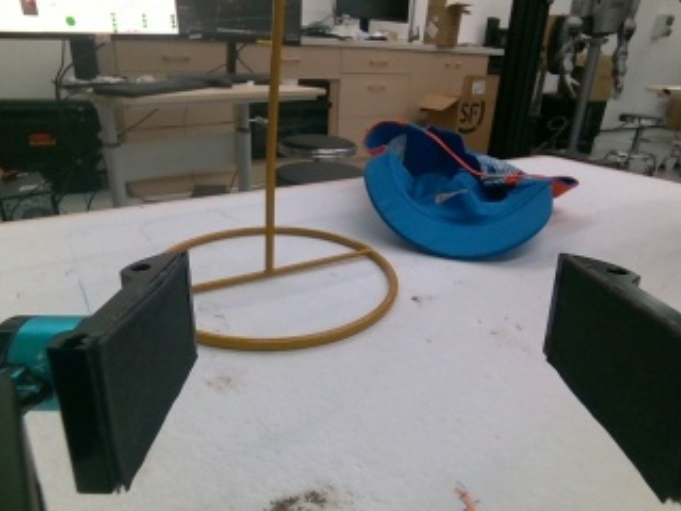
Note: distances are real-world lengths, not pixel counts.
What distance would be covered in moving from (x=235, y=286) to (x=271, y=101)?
0.367 ft

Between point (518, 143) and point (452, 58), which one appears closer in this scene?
point (518, 143)

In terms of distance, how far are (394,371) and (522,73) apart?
4.804 feet

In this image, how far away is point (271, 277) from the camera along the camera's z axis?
0.974 ft

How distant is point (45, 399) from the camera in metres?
0.071

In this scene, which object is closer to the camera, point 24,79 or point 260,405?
point 260,405

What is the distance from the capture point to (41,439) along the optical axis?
167 mm

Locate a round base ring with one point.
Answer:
(294, 288)

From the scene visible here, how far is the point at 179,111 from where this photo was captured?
7.962ft

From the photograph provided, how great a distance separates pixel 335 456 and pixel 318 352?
64 millimetres

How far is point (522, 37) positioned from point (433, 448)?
4.984 feet

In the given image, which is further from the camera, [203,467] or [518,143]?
[518,143]

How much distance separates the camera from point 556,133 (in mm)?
3652

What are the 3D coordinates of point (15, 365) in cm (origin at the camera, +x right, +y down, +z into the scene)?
(-5.2, 1.8, 7.2)

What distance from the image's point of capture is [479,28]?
372.8 centimetres

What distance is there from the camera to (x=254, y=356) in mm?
220

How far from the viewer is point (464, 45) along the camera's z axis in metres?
3.457

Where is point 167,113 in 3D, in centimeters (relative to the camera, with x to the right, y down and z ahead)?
(-91.8, -74.7, 240.7)
